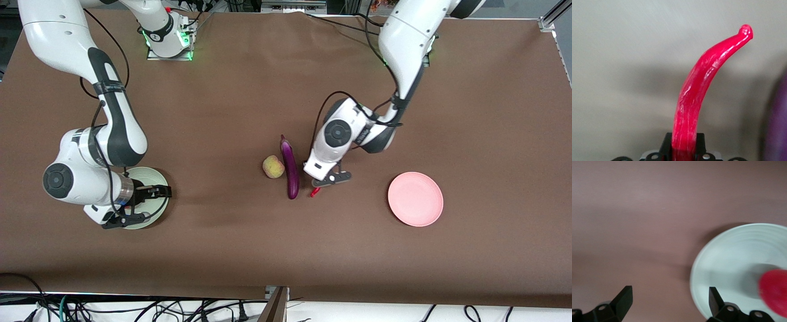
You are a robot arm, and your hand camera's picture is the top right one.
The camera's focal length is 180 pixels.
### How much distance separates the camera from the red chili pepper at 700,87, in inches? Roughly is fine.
The red chili pepper at 700,87 sits about 5 in away.

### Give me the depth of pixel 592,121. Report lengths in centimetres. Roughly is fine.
Close to 20 cm.

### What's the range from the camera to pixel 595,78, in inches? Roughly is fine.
Maybe 7 in.

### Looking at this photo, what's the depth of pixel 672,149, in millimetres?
Roughly 129 mm.

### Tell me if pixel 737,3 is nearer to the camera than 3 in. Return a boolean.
false

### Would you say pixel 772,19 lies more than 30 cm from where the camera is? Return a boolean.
false

